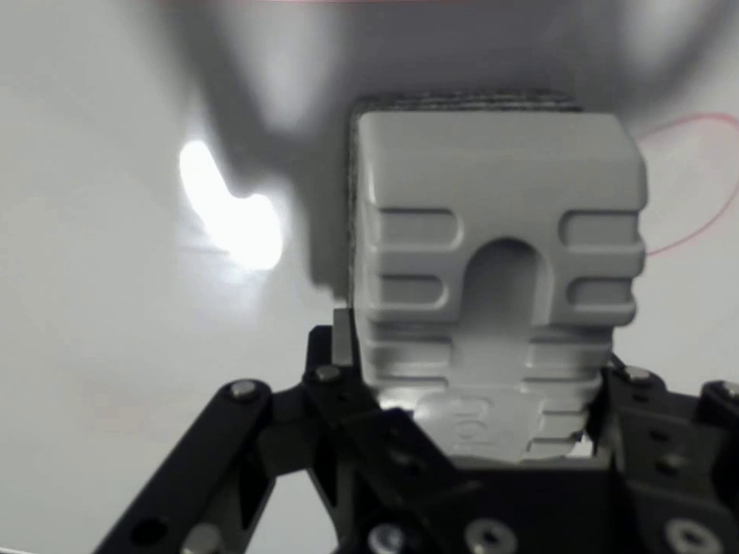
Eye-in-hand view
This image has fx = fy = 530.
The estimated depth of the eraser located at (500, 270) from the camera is 5 inches.
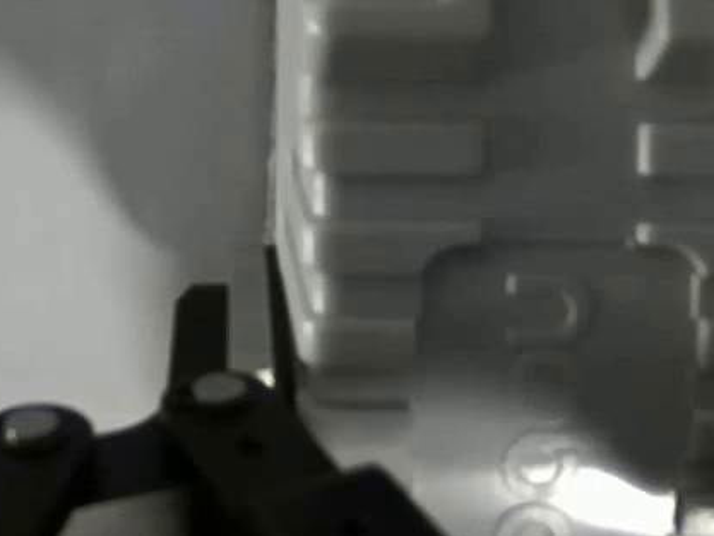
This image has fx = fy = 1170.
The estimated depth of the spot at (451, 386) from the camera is 5 inches.
